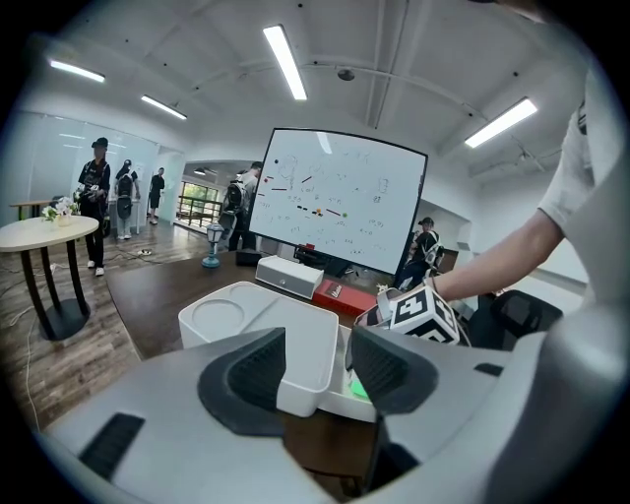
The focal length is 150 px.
need distance the spot at (208, 260) to the lid @ (265, 323)
I need it in m. Just the number.
Answer:
0.490
Is the lid @ (265, 323) less than 0.18 m away from where the picture was taken? (Y/N)
Answer:
N
Is the spot at (371, 195) in excess of 1.7 m from the lens? (Y/N)
Answer:
N
Is it the spot at (403, 218) or the spot at (219, 235) that's closer to the camera?
Answer:
spot at (219, 235)
Less than 0.89 m from the camera: is that where the spot at (208, 260) is? (Y/N)
Answer:
Y
